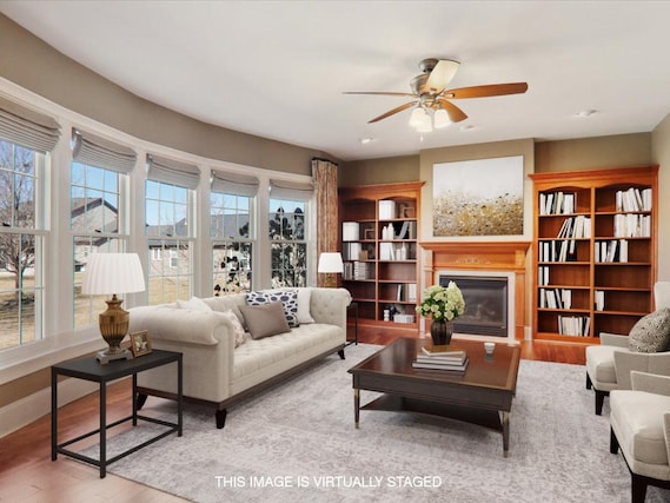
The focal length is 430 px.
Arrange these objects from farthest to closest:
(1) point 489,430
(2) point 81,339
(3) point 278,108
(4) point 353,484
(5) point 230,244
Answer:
(5) point 230,244 > (3) point 278,108 > (2) point 81,339 > (1) point 489,430 > (4) point 353,484

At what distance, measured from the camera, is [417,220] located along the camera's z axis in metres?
6.80

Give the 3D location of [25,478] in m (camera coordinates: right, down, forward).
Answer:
(-1.72, 1.26, 2.36)

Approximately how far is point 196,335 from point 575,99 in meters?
4.29

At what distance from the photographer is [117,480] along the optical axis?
7.79ft

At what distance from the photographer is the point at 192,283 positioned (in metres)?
5.09

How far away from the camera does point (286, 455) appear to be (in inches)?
106

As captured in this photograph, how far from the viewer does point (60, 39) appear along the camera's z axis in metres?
3.18

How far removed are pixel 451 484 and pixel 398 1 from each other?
2866 millimetres

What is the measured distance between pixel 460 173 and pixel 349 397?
13.1 ft

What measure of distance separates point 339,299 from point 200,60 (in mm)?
2800

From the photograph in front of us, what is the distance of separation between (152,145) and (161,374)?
97.9 inches

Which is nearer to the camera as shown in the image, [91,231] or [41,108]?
[41,108]

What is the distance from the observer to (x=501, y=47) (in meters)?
3.31

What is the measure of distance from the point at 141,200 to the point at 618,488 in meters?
4.44

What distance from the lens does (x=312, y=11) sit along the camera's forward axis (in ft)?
9.20

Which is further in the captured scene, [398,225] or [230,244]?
[398,225]

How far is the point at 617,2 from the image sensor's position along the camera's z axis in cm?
272

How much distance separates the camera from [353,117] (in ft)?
16.5

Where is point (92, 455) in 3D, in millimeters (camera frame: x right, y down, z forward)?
(-1500, 1259, 2639)

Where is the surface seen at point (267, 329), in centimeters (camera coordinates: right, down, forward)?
(-65, 75, 416)

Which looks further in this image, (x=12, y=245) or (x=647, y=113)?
(x=647, y=113)

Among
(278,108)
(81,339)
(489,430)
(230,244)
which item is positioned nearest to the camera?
(489,430)
